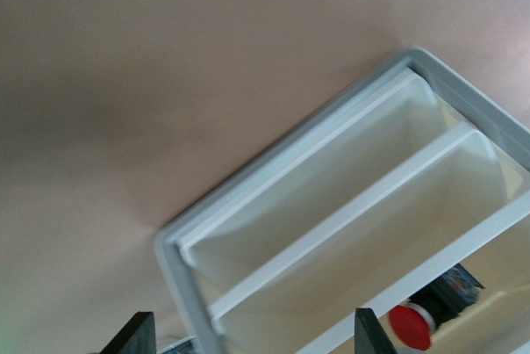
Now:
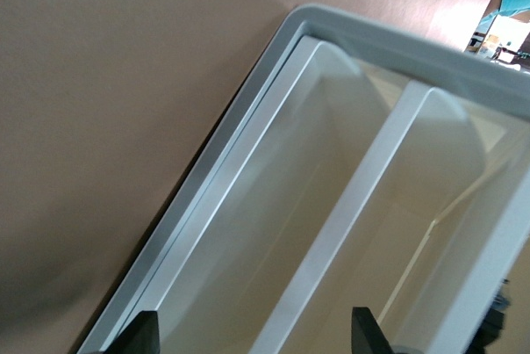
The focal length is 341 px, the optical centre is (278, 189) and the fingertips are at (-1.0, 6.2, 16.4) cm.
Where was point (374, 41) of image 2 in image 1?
[450, 87]
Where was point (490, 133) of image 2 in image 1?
[511, 177]
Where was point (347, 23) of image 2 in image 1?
[438, 68]
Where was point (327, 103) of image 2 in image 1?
[408, 117]
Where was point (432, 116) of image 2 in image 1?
[470, 148]
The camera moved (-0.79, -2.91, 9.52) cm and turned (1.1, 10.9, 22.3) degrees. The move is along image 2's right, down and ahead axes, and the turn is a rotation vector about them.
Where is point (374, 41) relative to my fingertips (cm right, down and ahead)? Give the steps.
Same point in image 1: (450, 87)
Lens distortion: small
Corrected for the turn = (450, 87) rotated by (-1.1, -10.9, -22.3) degrees = (330, 58)
Shift in x = 330 - 374 = -44 px
Pixels from centre = 330 - 278 = 52 px
Depth = (focal length × move right - pixels from centre × move ahead) / shift = (341 × (-0.79) - 52 × 9.52) / (-44) = (-269.39 - 495.04) / (-44) = -764.43 / (-44) = 17.4 cm
Right of the camera = (x - centre x) × depth / focal length = (374 - 278) × 17.4 / 341 = 4.9 cm
Down from the camera = (y - centre y) × depth / focal length = (41 - 189) × 17.4 / 341 = -7.6 cm
Offset = (right, down, depth) - fingertips = (4.9, -7.6, 17.4) - (-1.0, 6.2, 16.4) = (5.9, -13.8, 1.0) cm
Would closing now pinch that exact spot? no
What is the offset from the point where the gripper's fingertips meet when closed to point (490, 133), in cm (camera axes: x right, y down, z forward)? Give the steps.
Same point in image 1: (511, 177)
Lens distortion: small
Corrected for the turn = (511, 177) rotated by (-1.1, -10.9, -22.3) degrees = (409, 117)
Shift in x = 409 - 490 = -81 px
Pixels from centre = 409 - 278 = 131 px
Depth = (focal length × move right - pixels from centre × move ahead) / shift = (341 × (-0.79) - 131 × 9.52) / (-81) = (-269.39 - 1247.12) / (-81) = -1516.51 / (-81) = 18.7 cm
Right of the camera = (x - centre x) × depth / focal length = (490 - 278) × 18.7 / 341 = 11.6 cm
Down from the camera = (y - centre y) × depth / focal length = (133 - 189) × 18.7 / 341 = -3.1 cm
Offset = (right, down, depth) - fingertips = (11.6, -3.1, 18.7) - (-1.0, 6.2, 16.4) = (12.6, -9.3, 2.3) cm
Would closing now pinch that exact spot? no
